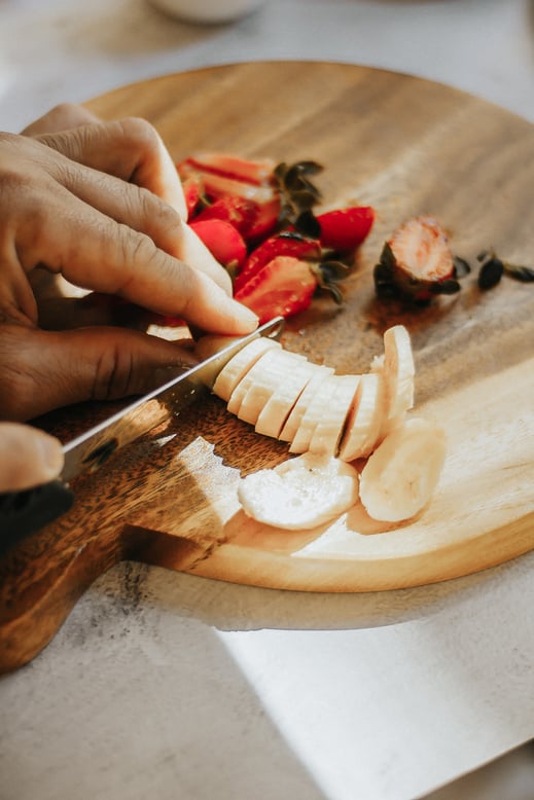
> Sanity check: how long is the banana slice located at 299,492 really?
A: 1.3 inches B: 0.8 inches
A
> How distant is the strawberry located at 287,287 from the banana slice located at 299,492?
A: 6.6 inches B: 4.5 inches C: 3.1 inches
C
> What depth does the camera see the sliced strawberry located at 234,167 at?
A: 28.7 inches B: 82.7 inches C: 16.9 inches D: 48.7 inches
C
